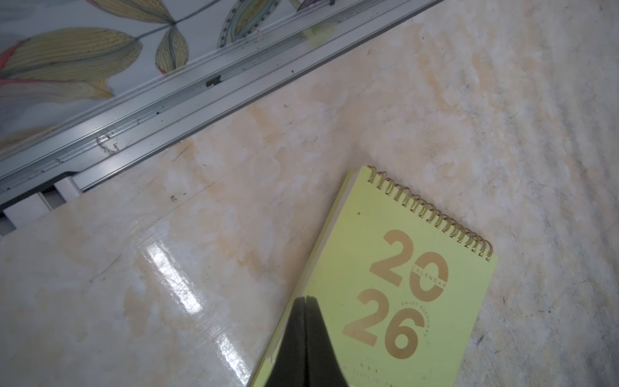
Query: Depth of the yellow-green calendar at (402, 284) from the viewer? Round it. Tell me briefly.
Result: I'd estimate 6 in.
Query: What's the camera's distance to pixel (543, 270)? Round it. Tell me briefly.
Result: I'd say 9 in.
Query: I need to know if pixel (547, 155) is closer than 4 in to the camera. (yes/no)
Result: No.
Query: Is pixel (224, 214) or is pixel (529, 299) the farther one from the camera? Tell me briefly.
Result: I'd go with pixel (529, 299).
